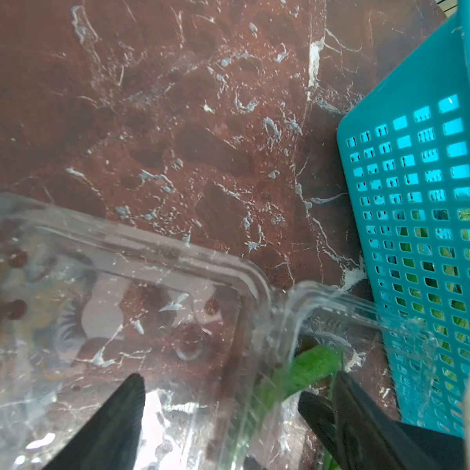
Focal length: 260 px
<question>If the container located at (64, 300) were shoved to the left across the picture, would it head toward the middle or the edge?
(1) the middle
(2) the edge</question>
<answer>(2) the edge</answer>
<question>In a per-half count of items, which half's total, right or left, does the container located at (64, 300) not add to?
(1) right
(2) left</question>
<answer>(1) right</answer>
